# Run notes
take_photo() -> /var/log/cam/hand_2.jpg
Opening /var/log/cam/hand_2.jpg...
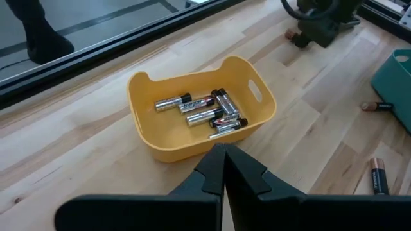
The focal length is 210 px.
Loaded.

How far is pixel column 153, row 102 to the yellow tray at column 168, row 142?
The actual distance between pixel column 153, row 102 and the yellow tray at column 168, row 142 is close to 56 millimeters.
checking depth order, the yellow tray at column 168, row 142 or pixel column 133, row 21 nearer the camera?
Comparing the yellow tray at column 168, row 142 with pixel column 133, row 21, the nearer to the camera is the yellow tray at column 168, row 142.
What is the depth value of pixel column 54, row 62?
The estimated depth of pixel column 54, row 62 from the camera is 278 millimeters.
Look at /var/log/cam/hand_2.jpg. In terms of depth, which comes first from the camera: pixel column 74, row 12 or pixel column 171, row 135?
Between pixel column 74, row 12 and pixel column 171, row 135, the lens is nearest to pixel column 171, row 135.
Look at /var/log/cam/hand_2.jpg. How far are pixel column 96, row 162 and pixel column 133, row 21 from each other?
Straight-line distance, pixel column 96, row 162 to pixel column 133, row 21: 1806 millimeters.
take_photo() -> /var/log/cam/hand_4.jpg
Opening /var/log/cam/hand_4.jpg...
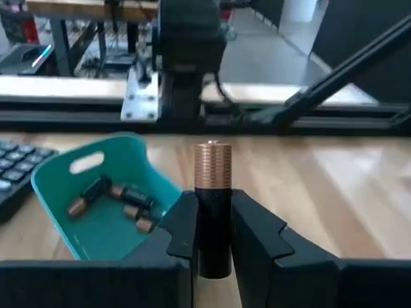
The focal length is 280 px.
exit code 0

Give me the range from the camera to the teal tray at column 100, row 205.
The camera depth at the teal tray at column 100, row 205 is 267 millimeters.
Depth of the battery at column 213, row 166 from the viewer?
Looking through the camera, the battery at column 213, row 166 is about 96 millimeters away.
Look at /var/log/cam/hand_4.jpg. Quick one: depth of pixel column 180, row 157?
The distance from the camera to pixel column 180, row 157 comes out to 343 millimeters.
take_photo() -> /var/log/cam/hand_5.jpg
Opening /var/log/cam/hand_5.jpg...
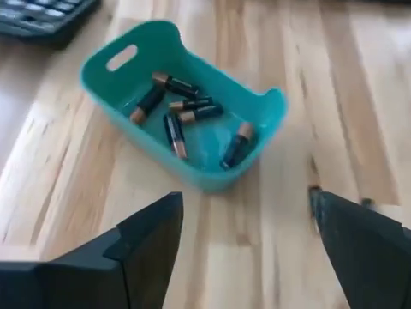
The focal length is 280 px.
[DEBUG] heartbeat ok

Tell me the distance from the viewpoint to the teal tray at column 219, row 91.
From the viewpoint of this photo, the teal tray at column 219, row 91 is 268 millimeters away.
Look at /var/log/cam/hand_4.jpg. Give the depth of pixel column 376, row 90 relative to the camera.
From the lens, pixel column 376, row 90 is about 491 millimeters away.
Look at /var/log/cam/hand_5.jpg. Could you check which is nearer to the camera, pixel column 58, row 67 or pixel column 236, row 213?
Weighing pixel column 58, row 67 against pixel column 236, row 213 for camera distance, the nearer is pixel column 236, row 213.
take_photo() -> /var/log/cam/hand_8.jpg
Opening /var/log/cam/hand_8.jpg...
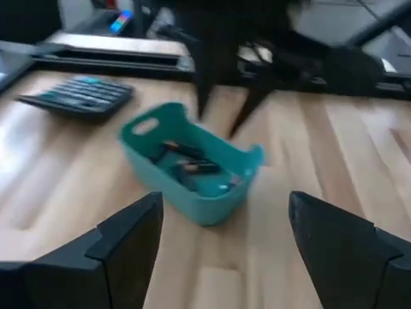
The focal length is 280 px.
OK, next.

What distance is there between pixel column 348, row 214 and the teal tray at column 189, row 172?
The distance from pixel column 348, row 214 to the teal tray at column 189, row 172 is 268 millimeters.
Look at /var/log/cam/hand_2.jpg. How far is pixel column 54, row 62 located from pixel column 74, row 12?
The Euclidean distance from pixel column 54, row 62 to pixel column 74, row 12 measures 1826 millimeters.
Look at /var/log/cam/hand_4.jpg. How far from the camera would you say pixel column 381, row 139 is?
The z-distance from the camera to pixel column 381, row 139 is 428 millimeters.
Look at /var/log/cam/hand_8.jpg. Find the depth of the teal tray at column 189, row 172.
Relative to the camera, the teal tray at column 189, row 172 sits at a depth of 344 millimeters.
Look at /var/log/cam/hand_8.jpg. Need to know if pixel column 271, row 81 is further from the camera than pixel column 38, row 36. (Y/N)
N
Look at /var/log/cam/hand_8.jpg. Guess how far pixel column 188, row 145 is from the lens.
Seen from the camera, pixel column 188, row 145 lies at a depth of 370 millimeters.
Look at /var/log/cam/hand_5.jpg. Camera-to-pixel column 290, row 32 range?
The distance between the lens and pixel column 290, row 32 is 335 millimeters.
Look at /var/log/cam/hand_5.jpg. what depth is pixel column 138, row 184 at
Pixel column 138, row 184 is at a depth of 240 millimeters.
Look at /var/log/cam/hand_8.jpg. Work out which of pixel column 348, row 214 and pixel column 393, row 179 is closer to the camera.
Looking at pixel column 348, row 214 and pixel column 393, row 179, what sits nearer the lens is pixel column 348, row 214.
